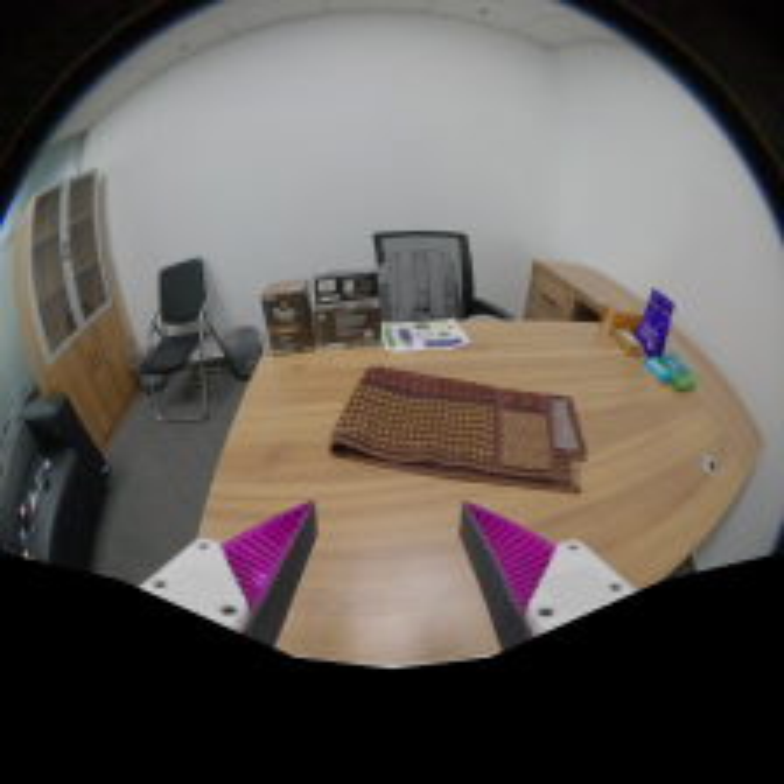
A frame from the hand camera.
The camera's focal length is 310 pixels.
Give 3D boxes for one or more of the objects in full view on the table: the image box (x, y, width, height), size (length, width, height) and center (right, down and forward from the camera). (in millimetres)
brown patterned cloth: [329, 368, 259, 122]; [383, 189, 26]; [123, 53, 455] mm

